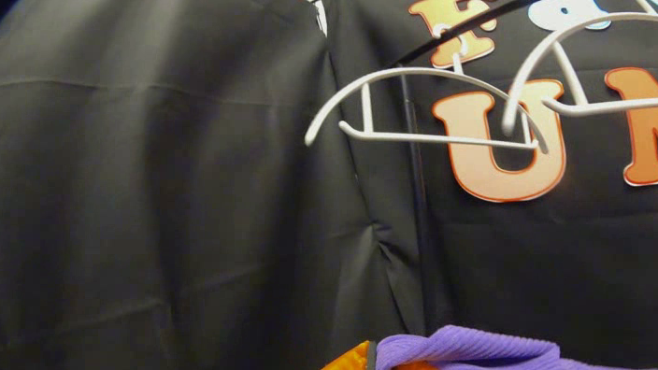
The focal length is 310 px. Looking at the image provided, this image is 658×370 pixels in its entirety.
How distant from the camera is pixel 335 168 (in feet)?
2.738

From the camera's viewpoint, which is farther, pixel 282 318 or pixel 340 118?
pixel 340 118

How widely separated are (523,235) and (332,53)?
927mm

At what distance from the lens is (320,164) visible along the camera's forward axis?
785 mm

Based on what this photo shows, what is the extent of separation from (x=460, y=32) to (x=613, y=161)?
19.43 inches

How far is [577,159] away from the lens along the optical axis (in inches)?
18.95

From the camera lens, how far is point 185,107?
0.483 m

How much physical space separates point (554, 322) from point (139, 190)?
94.8 centimetres

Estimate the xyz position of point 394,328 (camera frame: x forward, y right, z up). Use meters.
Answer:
(0.802, 0.187, -0.500)

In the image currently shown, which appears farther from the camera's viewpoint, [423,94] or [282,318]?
[423,94]

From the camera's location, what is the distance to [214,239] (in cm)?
48.6

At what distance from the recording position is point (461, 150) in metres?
0.635

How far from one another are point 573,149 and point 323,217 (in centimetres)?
62.1

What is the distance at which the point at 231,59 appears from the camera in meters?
0.603

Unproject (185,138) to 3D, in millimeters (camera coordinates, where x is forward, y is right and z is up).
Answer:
(476, -254, 93)

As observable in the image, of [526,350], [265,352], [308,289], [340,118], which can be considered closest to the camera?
[526,350]

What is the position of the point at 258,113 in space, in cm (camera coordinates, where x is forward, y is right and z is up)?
(64.4, -16.2, 18.2)

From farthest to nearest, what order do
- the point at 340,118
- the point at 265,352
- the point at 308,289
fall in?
the point at 340,118 → the point at 308,289 → the point at 265,352

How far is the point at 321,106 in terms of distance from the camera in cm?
87.3

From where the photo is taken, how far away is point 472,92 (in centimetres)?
61.4

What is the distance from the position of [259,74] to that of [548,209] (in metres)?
0.771

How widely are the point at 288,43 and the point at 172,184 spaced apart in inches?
24.57

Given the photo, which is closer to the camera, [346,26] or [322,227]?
[322,227]
